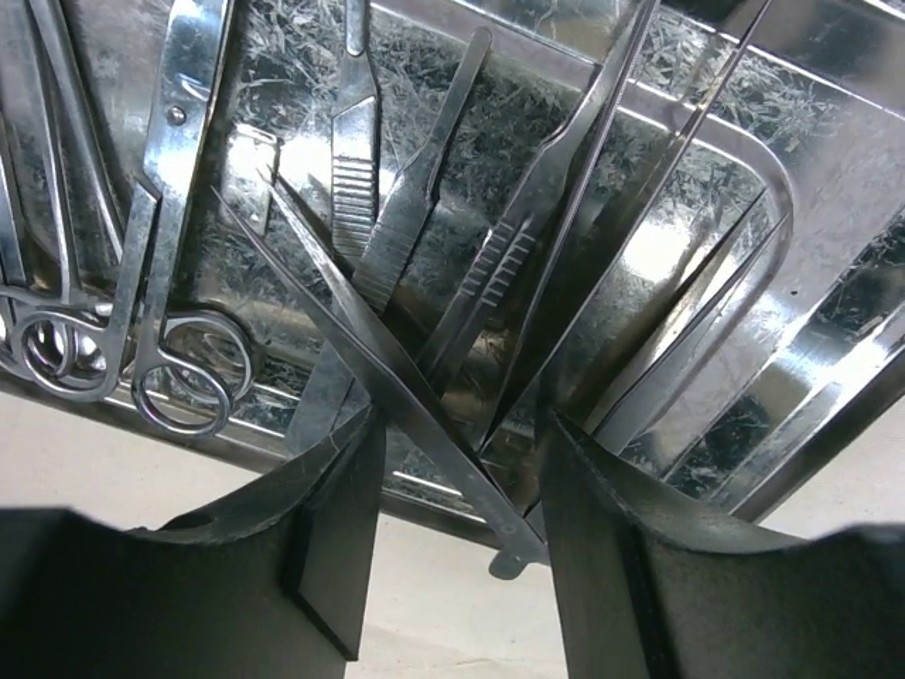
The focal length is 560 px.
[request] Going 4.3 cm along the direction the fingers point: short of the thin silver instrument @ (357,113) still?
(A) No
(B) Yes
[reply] A
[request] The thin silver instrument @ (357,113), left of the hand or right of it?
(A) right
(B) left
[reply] B
